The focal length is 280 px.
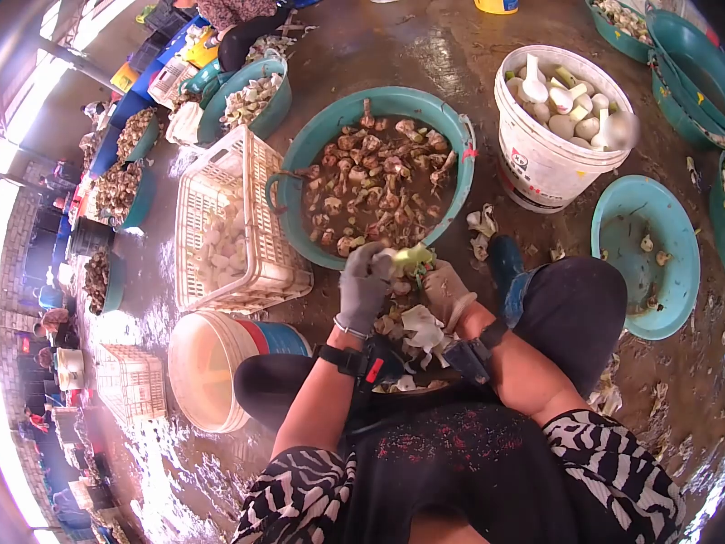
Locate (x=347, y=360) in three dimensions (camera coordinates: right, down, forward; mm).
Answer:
(-20, 118, 364)

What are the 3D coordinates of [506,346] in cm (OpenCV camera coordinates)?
(18.4, 9.4, 31.5)

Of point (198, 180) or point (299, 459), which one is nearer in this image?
point (299, 459)

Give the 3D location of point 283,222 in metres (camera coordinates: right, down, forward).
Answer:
(-0.223, -0.141, 0.759)

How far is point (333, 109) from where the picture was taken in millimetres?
744

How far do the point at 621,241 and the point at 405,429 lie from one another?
2.532 ft

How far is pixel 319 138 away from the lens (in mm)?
783

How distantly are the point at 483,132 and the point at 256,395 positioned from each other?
0.90 meters

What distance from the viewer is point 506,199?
69.0 cm

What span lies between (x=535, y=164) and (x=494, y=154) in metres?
0.30

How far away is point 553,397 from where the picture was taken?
0.25 m

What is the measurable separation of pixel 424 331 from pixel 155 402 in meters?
1.40

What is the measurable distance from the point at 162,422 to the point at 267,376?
1330mm

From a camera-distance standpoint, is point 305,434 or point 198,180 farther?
point 198,180

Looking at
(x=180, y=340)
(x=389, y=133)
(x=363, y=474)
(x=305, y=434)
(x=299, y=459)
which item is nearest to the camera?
(x=363, y=474)

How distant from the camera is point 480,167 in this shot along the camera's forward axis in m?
0.71

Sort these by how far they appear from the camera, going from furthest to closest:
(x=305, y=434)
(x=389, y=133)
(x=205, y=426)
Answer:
(x=389, y=133)
(x=205, y=426)
(x=305, y=434)

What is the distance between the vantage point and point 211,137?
1.02 metres

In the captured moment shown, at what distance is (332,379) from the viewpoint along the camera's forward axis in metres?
0.35

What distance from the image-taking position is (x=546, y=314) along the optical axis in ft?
0.98

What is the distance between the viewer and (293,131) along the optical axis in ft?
3.35

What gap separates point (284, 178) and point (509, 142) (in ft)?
2.01

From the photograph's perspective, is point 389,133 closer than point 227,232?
Yes
